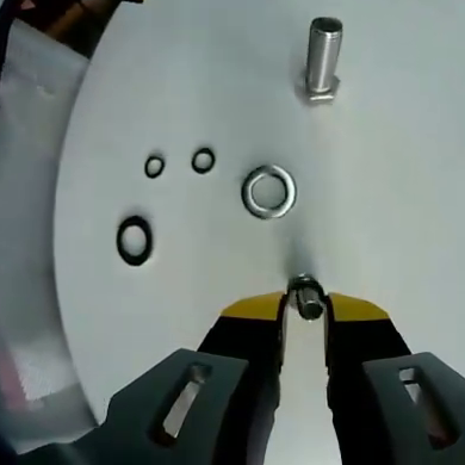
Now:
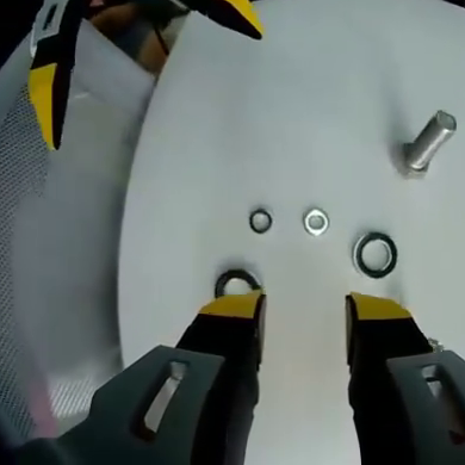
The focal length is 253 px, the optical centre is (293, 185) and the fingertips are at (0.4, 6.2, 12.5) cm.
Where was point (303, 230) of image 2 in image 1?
[192, 171]
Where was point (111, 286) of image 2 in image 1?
[49, 256]
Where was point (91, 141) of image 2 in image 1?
[32, 123]
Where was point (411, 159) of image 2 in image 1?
[311, 82]
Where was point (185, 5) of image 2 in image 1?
out of view
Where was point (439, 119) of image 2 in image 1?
[317, 25]
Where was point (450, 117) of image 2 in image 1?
[330, 19]
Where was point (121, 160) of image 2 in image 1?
[58, 136]
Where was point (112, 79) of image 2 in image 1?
[48, 65]
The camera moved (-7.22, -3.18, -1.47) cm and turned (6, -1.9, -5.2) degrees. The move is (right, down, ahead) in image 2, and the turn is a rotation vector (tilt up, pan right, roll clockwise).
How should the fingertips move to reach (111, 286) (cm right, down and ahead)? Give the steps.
Same point in image 1: (49, 256)
Lens distortion: too large to triangulate
Estimated depth ≈ 17.2 cm
Right of the camera ≈ -16.6 cm
Down from the camera ≈ 9.2 cm
Offset = (right, down, depth) − fingertips = (-16.6, 9.2, 17.2) − (0.4, 6.2, 12.5) = (-17.0, 3.0, 4.7) cm
Between the fingers? no
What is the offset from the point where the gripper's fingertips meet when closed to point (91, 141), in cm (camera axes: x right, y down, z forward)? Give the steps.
Same point in image 1: (32, 123)
Lens distortion: too large to triangulate
Estimated depth ≈ 17.9 cm
Right of the camera ≈ -19.0 cm
Down from the camera ≈ -4.1 cm
Offset = (right, down, depth) − fingertips = (-19.0, -4.1, 17.9) − (0.4, 6.2, 12.5) = (-19.4, -10.3, 5.4) cm
Between the fingers? no
